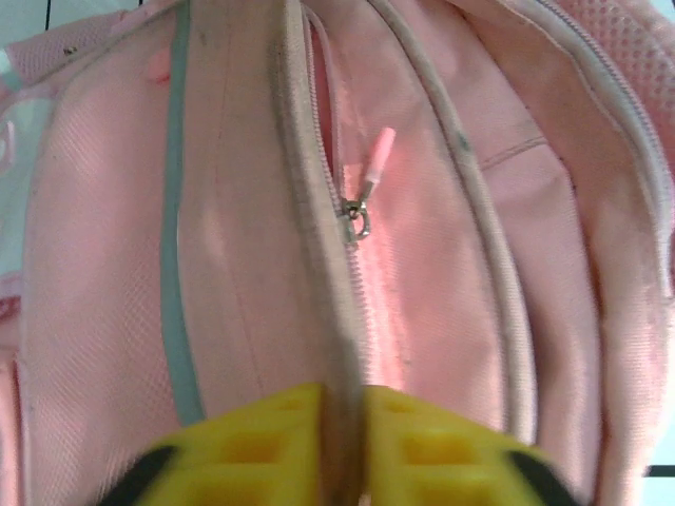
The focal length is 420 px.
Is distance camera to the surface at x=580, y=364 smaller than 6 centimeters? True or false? False
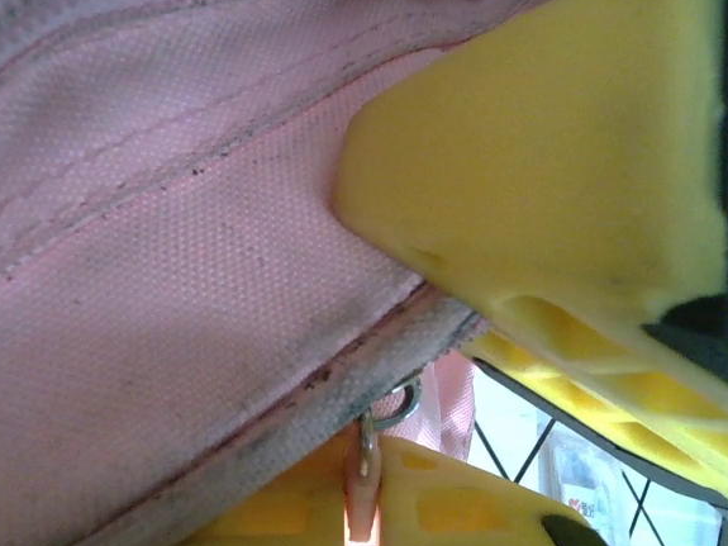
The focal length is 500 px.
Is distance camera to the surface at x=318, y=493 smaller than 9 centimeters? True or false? True
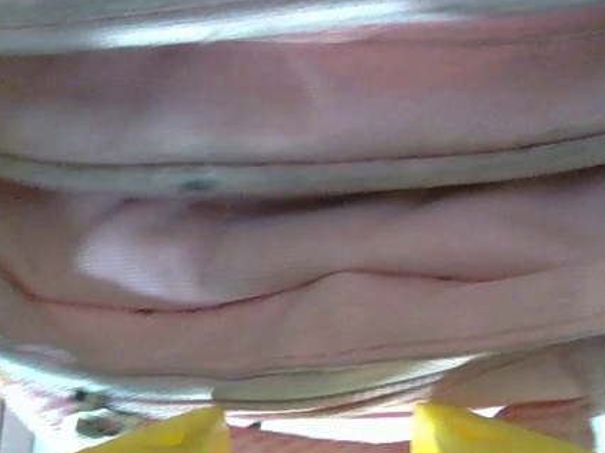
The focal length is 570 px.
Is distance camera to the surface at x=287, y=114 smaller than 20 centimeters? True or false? True
